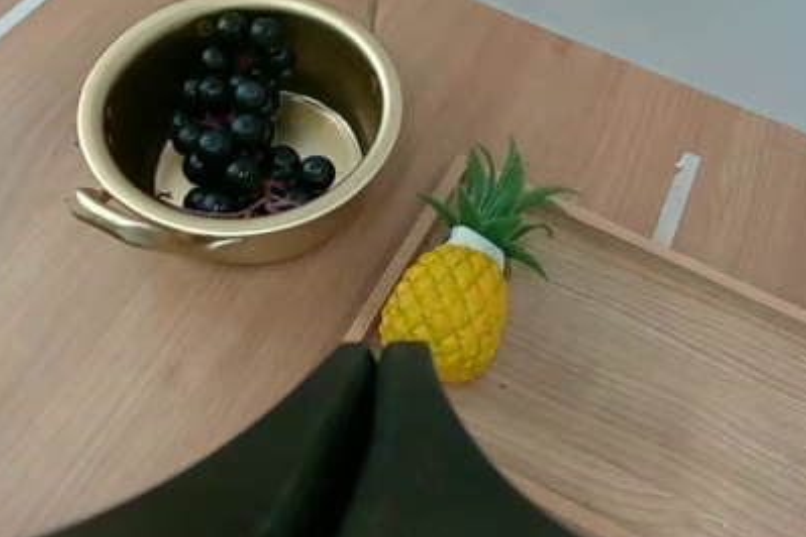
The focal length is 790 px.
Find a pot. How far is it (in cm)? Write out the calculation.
Position in the image: (340, 99)
Endpoints: (185, 0), (287, 257)
Size in pixels = √((287 - 185)² + (257 - 0)²) = 277 px
Real size ≈ 15.7 cm
Depth = focal length · real size / size in pixels = 790 · 15.7 / 277 = 44.8 cm
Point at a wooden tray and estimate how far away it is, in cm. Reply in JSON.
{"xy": [673, 408], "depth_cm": 40.0}
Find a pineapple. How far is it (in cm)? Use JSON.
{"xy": [449, 305], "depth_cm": 35.9}
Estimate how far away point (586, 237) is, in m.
0.449
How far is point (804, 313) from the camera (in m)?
0.424
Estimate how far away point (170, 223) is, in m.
0.360
